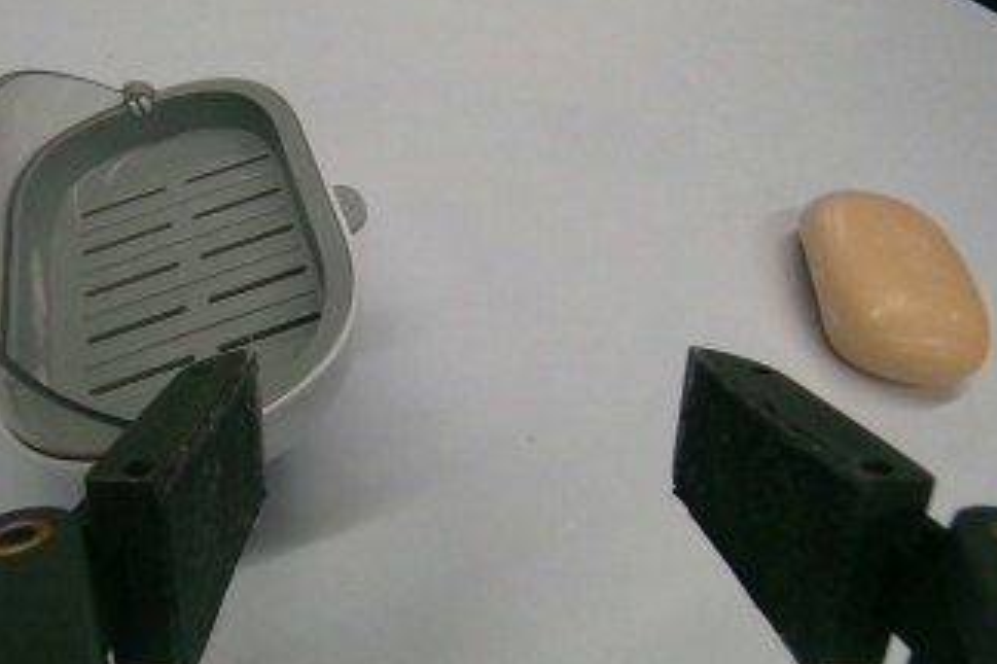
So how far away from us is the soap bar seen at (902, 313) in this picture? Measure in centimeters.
22.3 centimeters
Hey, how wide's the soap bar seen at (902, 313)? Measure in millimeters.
56 millimeters
